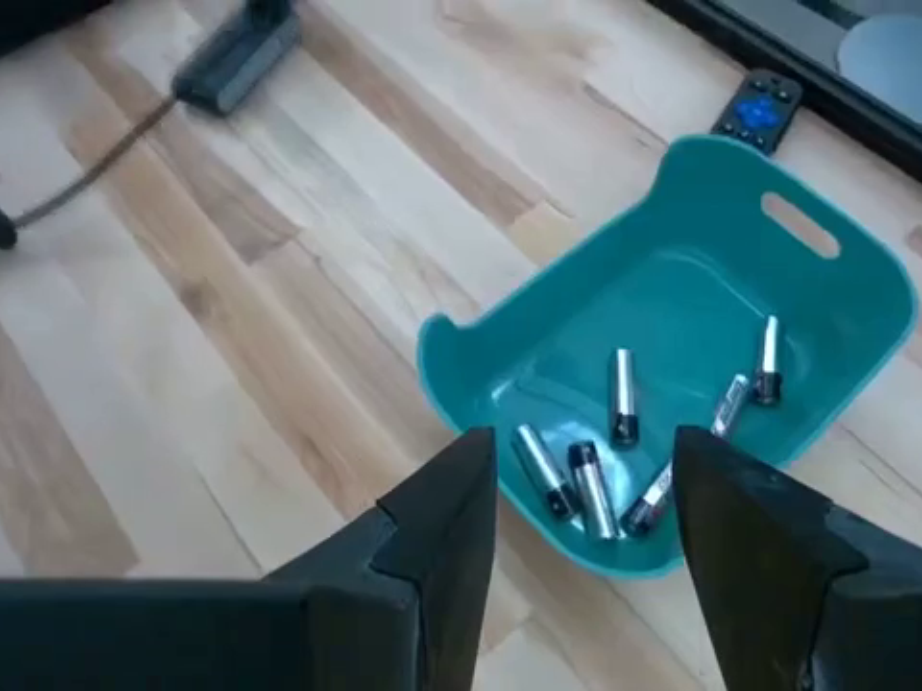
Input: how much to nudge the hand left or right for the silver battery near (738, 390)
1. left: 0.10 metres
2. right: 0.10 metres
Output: 2
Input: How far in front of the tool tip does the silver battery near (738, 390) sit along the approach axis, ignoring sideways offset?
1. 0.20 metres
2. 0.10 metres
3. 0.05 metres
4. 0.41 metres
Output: 1
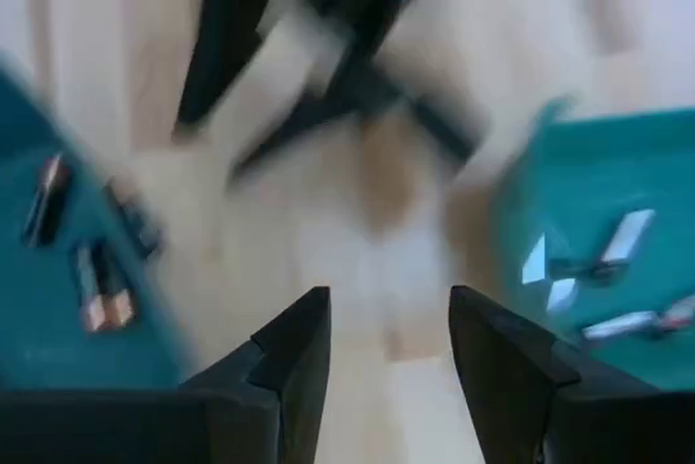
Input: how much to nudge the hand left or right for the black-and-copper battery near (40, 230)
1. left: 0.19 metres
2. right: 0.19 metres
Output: 1
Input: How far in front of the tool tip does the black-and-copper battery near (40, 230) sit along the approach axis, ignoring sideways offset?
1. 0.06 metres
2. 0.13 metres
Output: 2
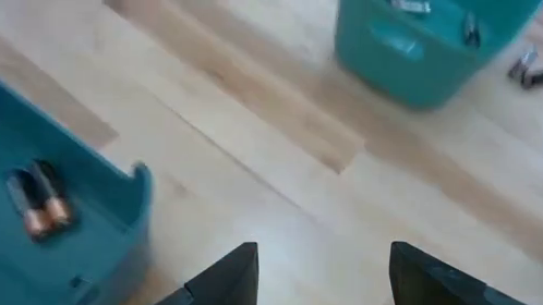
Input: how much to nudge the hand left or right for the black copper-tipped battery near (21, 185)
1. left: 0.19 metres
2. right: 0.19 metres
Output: 1
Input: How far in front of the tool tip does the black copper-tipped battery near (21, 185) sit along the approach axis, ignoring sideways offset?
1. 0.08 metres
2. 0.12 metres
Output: 2
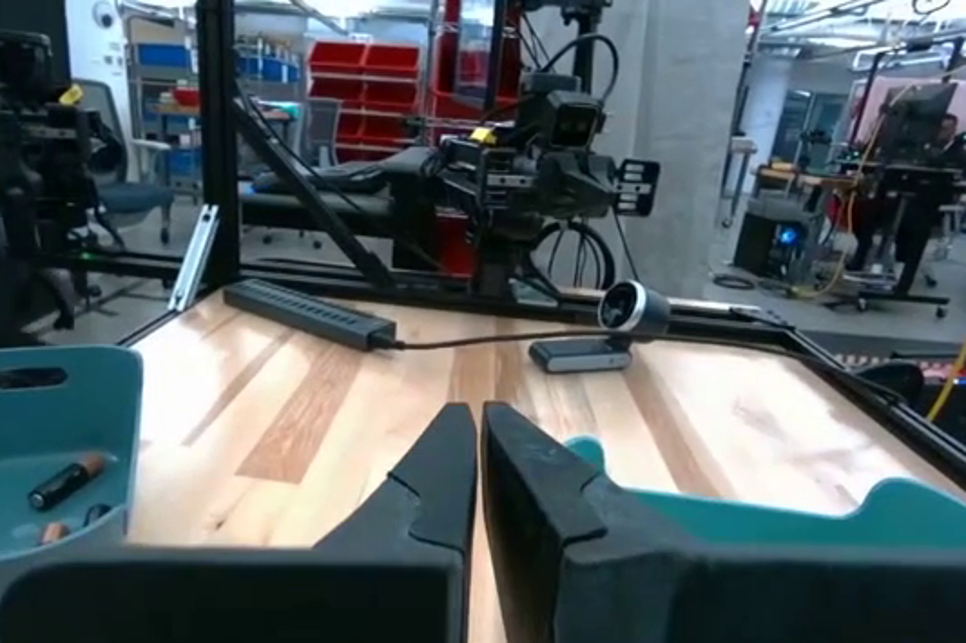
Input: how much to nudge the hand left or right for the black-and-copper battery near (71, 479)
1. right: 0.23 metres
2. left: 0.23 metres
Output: 2
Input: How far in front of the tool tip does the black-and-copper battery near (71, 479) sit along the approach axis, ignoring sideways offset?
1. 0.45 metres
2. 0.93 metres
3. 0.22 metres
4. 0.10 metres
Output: 3
